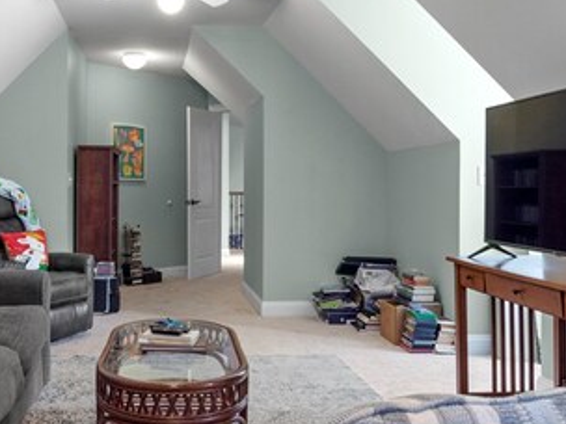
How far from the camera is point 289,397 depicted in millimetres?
3270

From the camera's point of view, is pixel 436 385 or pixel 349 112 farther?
pixel 349 112

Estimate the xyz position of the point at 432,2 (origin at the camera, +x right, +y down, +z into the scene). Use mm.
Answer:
(698, -1012, 3130)

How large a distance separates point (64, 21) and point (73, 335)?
2.58 m

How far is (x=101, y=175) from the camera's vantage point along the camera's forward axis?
19.1 feet

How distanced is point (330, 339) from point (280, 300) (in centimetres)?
88

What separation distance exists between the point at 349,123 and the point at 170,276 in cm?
310

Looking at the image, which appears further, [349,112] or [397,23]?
[349,112]

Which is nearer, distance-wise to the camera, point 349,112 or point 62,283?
point 62,283

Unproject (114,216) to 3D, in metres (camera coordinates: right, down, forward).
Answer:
(-1.65, 0.05, 5.92)

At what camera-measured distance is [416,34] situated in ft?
14.2

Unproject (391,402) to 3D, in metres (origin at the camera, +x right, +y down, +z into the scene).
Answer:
(0.11, 0.20, 0.72)

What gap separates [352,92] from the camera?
504 cm

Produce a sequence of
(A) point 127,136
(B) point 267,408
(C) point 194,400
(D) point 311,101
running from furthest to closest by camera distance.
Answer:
(A) point 127,136 > (D) point 311,101 > (B) point 267,408 > (C) point 194,400

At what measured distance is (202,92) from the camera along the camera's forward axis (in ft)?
26.7

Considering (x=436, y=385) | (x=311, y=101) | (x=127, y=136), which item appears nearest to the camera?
(x=436, y=385)

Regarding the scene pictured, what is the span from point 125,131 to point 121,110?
244 mm

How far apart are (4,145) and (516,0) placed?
392 cm

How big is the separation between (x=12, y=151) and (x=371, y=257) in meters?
3.15

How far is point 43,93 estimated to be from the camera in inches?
195

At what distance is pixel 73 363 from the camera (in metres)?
3.57

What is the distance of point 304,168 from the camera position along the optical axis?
5.41 m

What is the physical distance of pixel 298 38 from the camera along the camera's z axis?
4901 millimetres
